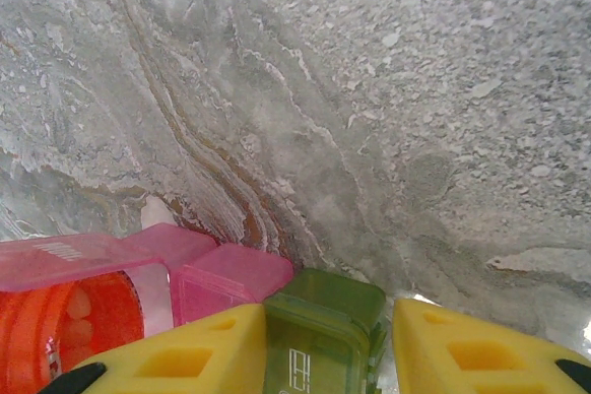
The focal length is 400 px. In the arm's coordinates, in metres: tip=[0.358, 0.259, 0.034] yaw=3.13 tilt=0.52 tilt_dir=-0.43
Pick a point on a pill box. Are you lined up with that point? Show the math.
Pill box: pixel (294, 312)
Spot straight below the gripper: (330, 320)
Offset right in the image ≈ -0.007 m
Offset up in the image ≈ 0.002 m
Image right, in the arm's axes = (cos(yaw), sin(yaw)) = (cos(3.13), sin(3.13)) = (-1.000, 0.012)
Image up, in the arm's axes = (-sin(yaw), cos(yaw)) = (-0.012, -1.000)
Move = offset right × image right + offset up × image up = -0.007 × (-1.000, 0.012) + 0.002 × (-0.012, -1.000) = (0.007, -0.002) m
Target = tip + move = (0.358, 0.259) + (0.007, -0.002) = (0.365, 0.257) m
Length of the move = √(0.007² + (-0.002)²) = 0.007 m
Lined up (within 0.02 m)? 0.007 < 0.02, so yes
